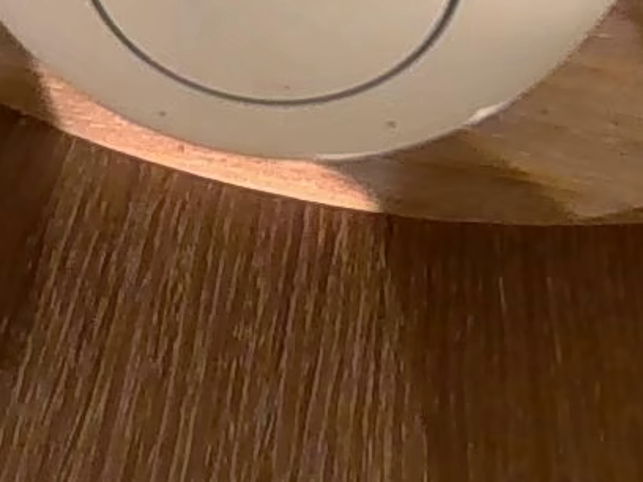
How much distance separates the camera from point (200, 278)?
0.700 ft

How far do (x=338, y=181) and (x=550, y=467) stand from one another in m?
0.07

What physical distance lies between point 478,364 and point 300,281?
40mm

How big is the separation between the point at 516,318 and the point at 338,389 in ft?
0.14

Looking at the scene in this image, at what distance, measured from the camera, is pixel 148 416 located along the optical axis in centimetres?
19.3

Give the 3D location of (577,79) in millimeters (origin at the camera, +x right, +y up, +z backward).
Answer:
(49, 31, -200)

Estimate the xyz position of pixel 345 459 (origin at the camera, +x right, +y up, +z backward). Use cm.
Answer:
(0.4, -4.1, -19.9)

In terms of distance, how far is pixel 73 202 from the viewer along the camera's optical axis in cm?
21.0

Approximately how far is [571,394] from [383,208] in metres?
0.06

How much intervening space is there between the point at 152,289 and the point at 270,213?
35 millimetres

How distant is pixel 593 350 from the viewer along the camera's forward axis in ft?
0.70

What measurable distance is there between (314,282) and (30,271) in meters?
0.06

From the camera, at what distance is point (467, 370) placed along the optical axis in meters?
0.21

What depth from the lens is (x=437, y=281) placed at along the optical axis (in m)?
0.23

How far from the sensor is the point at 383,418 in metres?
0.20

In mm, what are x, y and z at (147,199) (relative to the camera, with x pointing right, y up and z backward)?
(-38, 9, -218)

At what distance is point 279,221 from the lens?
0.746 ft

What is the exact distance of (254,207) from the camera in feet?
0.75
